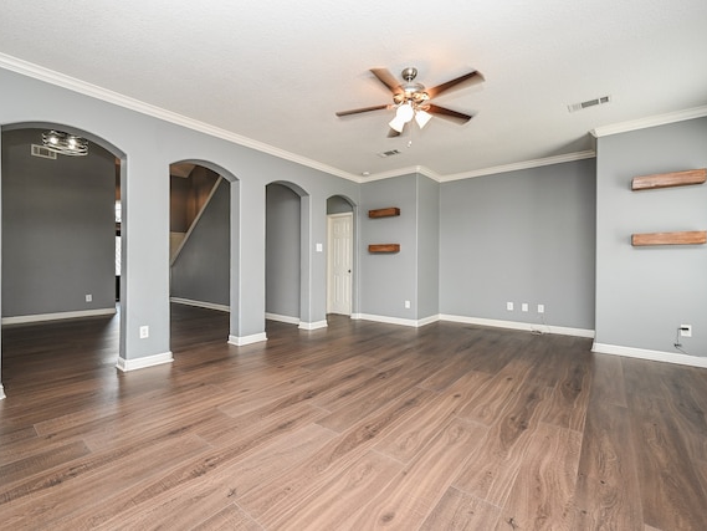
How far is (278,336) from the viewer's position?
5.04 meters

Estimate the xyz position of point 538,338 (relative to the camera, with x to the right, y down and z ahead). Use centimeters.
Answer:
(273, 109, 506)

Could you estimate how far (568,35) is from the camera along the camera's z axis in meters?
2.47

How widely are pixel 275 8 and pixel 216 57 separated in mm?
797

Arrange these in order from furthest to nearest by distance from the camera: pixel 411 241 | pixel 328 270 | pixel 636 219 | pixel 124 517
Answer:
pixel 328 270
pixel 411 241
pixel 636 219
pixel 124 517

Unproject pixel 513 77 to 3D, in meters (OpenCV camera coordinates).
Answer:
(1.42, -1.67, 3.03)

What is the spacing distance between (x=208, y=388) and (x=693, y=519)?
3.14m

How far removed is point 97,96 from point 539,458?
462 centimetres

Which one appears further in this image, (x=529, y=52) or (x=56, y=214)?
(x=56, y=214)

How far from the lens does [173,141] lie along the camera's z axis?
12.2 ft

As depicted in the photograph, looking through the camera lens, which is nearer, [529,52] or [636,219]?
[529,52]

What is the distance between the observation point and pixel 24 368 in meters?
3.29

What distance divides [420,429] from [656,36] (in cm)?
328

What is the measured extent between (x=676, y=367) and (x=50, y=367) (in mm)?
6673

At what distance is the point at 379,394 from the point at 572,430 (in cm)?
137

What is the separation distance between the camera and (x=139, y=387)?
9.58ft

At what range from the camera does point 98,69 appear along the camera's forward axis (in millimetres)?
2789

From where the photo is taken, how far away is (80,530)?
1.35m

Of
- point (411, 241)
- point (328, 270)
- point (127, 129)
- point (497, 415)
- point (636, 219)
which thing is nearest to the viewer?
point (497, 415)

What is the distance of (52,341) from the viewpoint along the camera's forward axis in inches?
175

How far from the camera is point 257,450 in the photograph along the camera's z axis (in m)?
1.99

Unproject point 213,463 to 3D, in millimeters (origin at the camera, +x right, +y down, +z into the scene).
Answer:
(-792, 1111, 1852)
